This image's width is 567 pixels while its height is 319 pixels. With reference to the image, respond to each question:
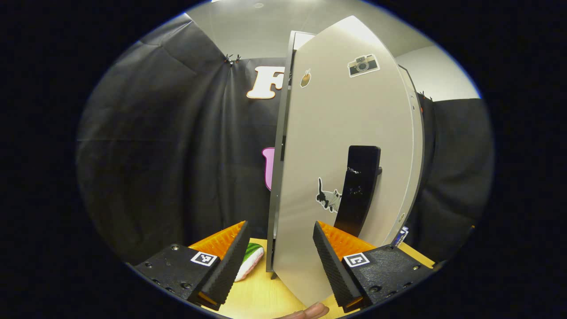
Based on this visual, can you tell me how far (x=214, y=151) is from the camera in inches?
26.16

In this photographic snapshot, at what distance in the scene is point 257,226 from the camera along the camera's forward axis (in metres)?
0.805

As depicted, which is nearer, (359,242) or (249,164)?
(359,242)

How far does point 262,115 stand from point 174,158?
0.495 metres

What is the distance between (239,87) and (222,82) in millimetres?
114

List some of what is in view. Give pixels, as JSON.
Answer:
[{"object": "black handle", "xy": [360, 188]}]

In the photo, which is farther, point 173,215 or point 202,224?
point 202,224

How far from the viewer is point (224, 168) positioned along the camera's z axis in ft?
2.346

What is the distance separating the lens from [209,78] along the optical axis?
20.83 inches

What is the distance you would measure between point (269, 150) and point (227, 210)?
1.519ft

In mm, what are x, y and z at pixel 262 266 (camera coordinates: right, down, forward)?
(-89, 535, 454)

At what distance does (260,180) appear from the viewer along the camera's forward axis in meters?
0.772

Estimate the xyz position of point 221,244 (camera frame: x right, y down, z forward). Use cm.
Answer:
(-4.8, 7.5, 8.5)

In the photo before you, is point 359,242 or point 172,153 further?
point 172,153

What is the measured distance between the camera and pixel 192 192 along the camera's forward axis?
21.87 inches

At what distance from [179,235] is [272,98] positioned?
899mm

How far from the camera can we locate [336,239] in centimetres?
9.7

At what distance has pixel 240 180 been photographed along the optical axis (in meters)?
0.760
